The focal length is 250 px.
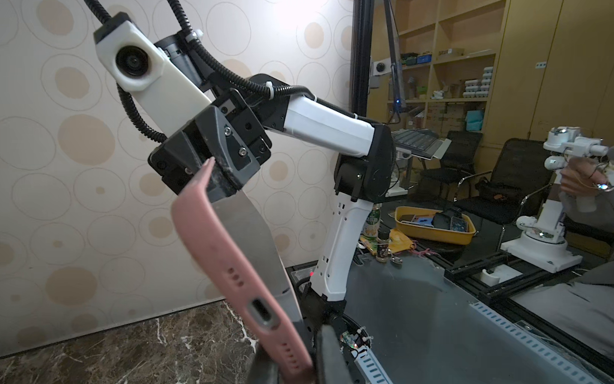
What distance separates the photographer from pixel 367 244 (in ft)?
3.087

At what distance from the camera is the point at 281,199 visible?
775 mm

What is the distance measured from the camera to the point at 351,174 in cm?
47.3

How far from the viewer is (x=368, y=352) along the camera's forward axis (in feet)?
1.816

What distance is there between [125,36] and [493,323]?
0.855 meters

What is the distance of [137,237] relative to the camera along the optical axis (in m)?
0.638

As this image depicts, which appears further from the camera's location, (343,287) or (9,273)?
(9,273)

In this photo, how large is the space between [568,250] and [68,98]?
4.975ft

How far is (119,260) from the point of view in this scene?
2.080ft

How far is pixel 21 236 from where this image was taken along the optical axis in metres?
0.540

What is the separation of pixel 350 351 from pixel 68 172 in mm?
736

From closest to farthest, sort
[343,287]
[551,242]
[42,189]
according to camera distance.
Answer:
[343,287] → [42,189] → [551,242]

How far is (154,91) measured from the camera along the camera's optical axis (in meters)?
0.193

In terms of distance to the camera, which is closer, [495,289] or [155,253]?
[155,253]

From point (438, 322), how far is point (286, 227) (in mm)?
471

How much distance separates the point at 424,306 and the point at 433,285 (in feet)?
0.359

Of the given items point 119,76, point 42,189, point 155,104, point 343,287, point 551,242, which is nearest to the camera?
point 119,76

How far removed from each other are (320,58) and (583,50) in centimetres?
298.0

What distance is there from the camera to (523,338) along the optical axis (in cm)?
60.5

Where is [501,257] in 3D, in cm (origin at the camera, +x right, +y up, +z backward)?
(65.6, -21.0, -88.4)

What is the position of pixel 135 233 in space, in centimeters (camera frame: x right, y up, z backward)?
(-45.0, -10.2, -63.4)

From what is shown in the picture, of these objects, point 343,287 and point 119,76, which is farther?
point 343,287

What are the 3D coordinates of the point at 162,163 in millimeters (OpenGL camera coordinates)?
(-126, 23, -214)
